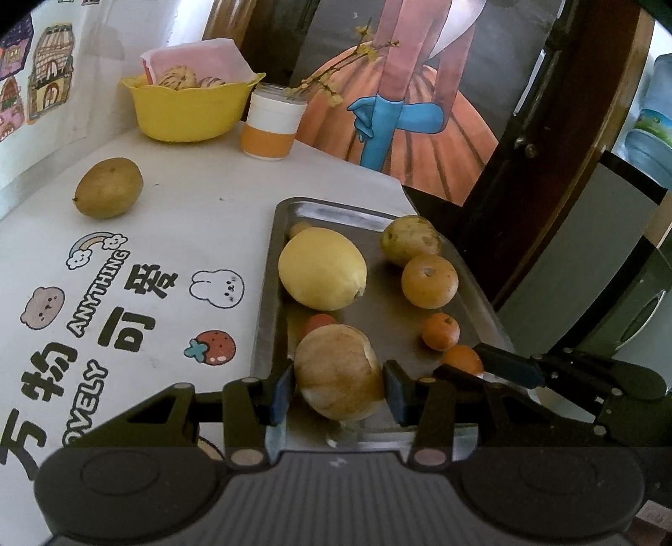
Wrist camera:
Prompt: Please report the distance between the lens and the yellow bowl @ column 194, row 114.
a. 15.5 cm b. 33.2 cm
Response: b. 33.2 cm

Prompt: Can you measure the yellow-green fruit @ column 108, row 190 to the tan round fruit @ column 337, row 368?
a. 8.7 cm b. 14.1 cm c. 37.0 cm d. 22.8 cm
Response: d. 22.8 cm

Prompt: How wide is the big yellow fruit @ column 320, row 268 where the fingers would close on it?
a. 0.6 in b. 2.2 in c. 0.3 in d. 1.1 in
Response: b. 2.2 in

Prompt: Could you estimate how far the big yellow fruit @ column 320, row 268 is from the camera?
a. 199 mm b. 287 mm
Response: a. 199 mm

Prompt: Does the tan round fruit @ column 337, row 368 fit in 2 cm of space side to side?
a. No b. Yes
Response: a. No

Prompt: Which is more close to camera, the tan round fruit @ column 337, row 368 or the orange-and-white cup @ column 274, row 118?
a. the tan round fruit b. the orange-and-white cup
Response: a. the tan round fruit

